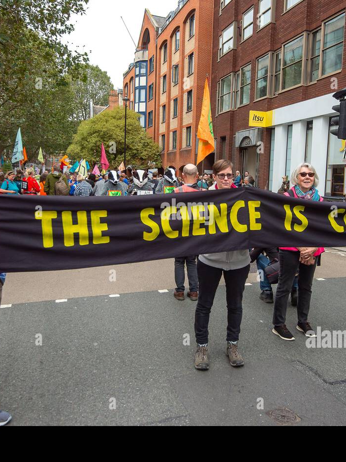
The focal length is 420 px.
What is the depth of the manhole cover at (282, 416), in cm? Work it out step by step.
Opposite edges: (269, 416), (298, 416)
Actual size ≈ 21.9 cm
Size in the image = 298 - 269 = 29 px
Depth = focal length * actual size / size in the image = 420 * 21.9 / 29 = 317.2 cm
